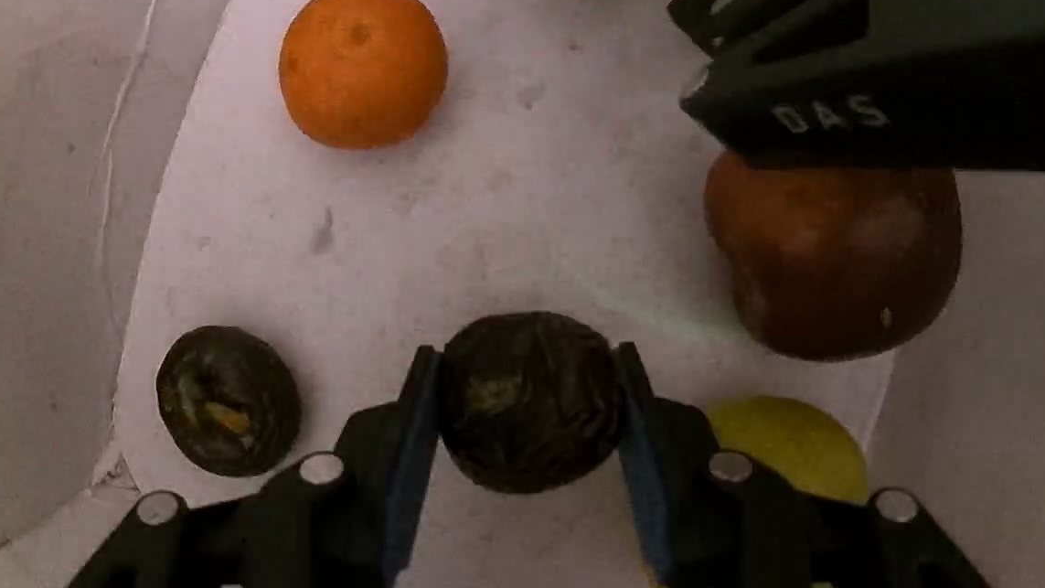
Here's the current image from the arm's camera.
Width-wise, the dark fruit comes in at 3.3 cm.
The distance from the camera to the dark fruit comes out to 9.6 cm.
